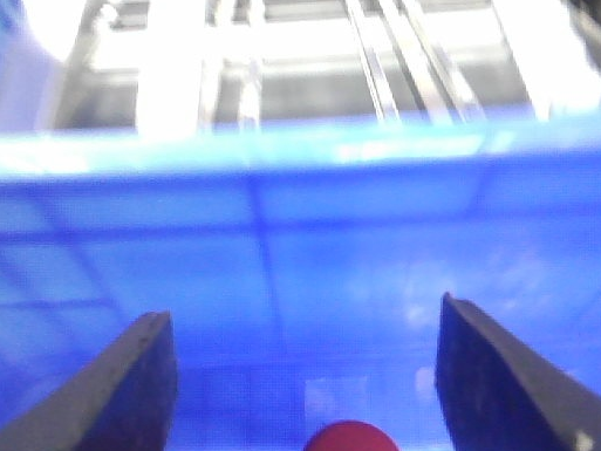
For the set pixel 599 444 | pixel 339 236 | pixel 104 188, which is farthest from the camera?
pixel 339 236

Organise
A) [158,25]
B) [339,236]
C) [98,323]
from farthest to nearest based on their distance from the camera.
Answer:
[158,25] > [98,323] > [339,236]

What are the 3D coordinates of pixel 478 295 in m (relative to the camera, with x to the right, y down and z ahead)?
(0.075, 0.029, 0.248)

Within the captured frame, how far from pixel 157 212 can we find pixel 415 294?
11.5cm

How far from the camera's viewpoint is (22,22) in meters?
0.440

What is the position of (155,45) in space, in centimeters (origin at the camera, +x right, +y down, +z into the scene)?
(-11.6, -14.4, 45.4)

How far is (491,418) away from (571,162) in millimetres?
111

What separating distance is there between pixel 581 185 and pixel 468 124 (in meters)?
0.045

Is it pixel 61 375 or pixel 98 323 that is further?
pixel 61 375

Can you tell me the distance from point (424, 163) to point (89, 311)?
0.154 metres

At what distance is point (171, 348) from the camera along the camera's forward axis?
4.48 inches

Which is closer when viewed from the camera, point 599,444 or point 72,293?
point 599,444

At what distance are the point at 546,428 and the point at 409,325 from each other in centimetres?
20.0

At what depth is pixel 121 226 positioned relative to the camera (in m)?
0.192

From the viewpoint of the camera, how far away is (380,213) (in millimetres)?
193

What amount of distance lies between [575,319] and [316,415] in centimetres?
13.1

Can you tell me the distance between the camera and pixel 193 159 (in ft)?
0.557

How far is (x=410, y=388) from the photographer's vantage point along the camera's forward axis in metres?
0.296

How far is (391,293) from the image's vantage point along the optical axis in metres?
0.242

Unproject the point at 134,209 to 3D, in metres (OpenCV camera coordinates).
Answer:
(-0.053, -0.005, 0.184)

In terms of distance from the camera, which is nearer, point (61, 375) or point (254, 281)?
point (254, 281)

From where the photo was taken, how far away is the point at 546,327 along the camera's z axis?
281 mm

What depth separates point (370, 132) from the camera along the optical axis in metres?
0.173
